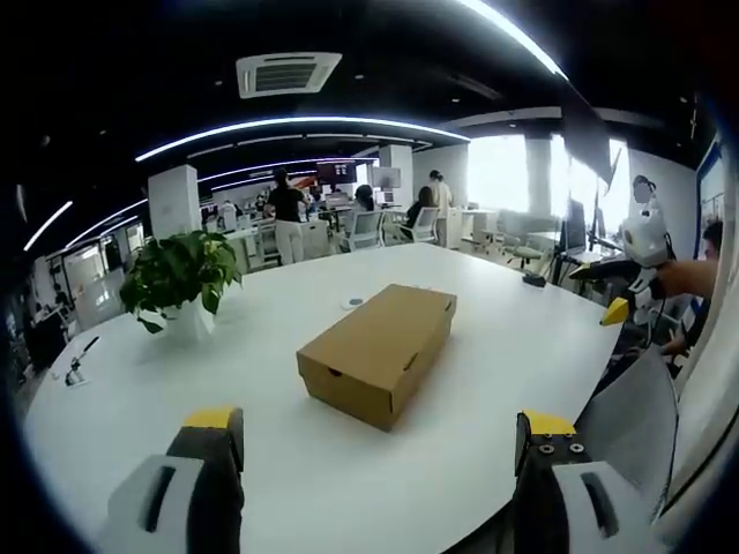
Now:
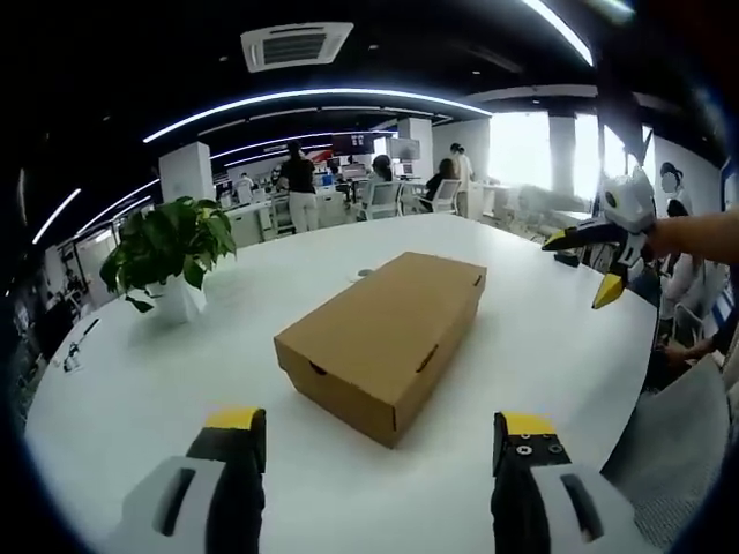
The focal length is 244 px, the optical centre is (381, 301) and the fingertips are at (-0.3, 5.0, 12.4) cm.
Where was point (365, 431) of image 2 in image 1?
[366, 419]
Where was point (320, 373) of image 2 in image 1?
[336, 375]
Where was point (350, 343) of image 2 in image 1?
[355, 354]
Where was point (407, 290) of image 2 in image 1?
[394, 316]
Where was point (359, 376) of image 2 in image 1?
[365, 374]
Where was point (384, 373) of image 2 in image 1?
[381, 371]
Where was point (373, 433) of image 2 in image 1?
[372, 420]
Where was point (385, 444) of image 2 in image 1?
[382, 429]
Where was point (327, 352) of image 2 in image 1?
[340, 360]
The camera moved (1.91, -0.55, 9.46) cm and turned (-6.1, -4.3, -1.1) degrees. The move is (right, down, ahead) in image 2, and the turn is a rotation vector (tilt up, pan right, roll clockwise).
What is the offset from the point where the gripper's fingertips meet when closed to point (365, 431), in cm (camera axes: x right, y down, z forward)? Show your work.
Same point in image 1: (366, 419)
Lens distortion: small
Without the rotation = (366, 419) rotated by (6.1, 4.3, 1.1) degrees = (383, 388)
Parallax in y = 388 - 431 = -43 px
Pixels from centre = 388 - 301 = 87 px
Depth = (focal length * move down - pixels from centre * move ahead) / parallax = (244 * (-0.55) - 87 * 9.46) / (-43) = (-134.2 - 823.02) / (-43) = -957.22 / (-43) = 22.3 cm
Right of the camera: about -1.6 cm
Down from the camera: about 13.2 cm
From the fingertips = (right, down, depth) - fingertips = (-1.6, 13.2, 22.3) - (-0.3, 5.0, 12.4) = (-1.3, 8.2, 9.9) cm
Between the fingers? no
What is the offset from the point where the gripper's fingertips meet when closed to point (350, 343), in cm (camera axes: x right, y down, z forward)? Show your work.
Same point in image 1: (355, 354)
Lens distortion: small
Without the rotation = (355, 354) rotated by (6.1, 4.3, 1.1) degrees = (373, 327)
Parallax in x = 373 - 350 = 23 px
Pixels from centre = 373 - 381 = -8 px
Depth = (focal length * move right - pixels from centre * move ahead) / parallax = (244 * 1.91 - (-8) * 9.46) / 23 = (466.04 - (-75.68)) / 23 = 541.72 / 23 = 23.6 cm
Right of the camera = (x - centre x) * depth / focal length = (350 - 381) * 23.6 / 244 = -3.0 cm
Down from the camera = (y - centre y) * depth / focal length = (343 - 301) * 23.6 / 244 = 4.1 cm
From the fingertips = (right, down, depth) - fingertips = (-3.0, 4.1, 23.6) - (-0.3, 5.0, 12.4) = (-2.7, -0.9, 11.2) cm
Between the fingers? no
